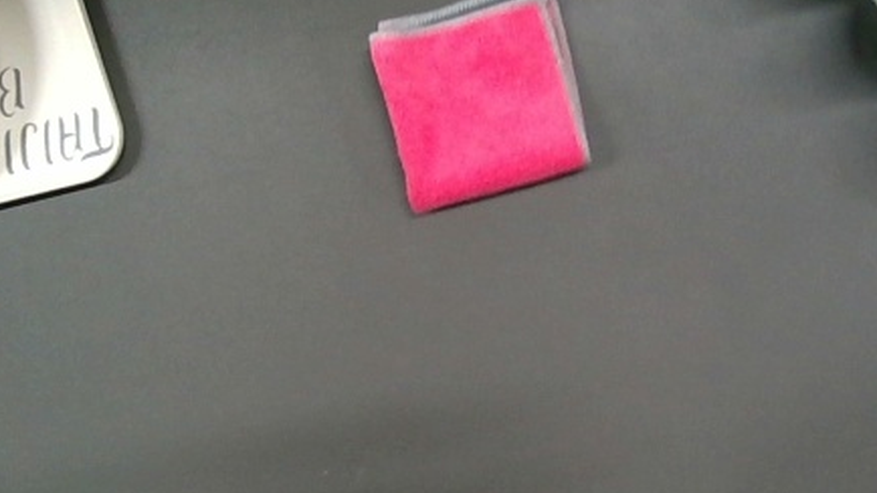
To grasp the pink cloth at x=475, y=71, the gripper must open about 0.12 m.
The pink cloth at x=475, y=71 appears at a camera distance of 0.49 m.
